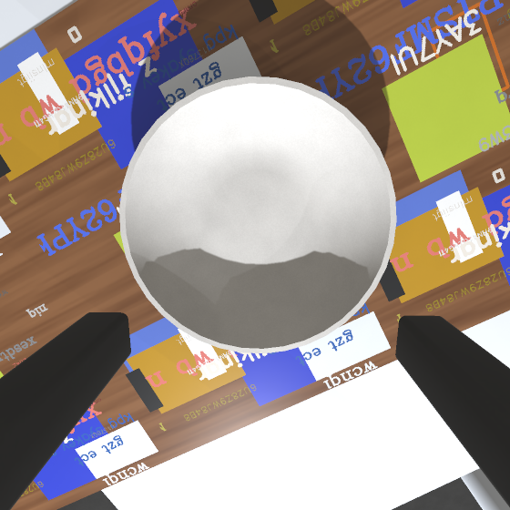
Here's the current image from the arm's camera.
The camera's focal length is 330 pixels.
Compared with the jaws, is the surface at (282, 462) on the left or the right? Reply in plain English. The answer is right.
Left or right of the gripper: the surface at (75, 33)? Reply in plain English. For the surface at (75, 33), it's left.
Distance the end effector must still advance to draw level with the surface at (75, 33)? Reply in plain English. That'd be 10.6cm.
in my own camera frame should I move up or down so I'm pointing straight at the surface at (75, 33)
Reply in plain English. Up, as the camera sees it.
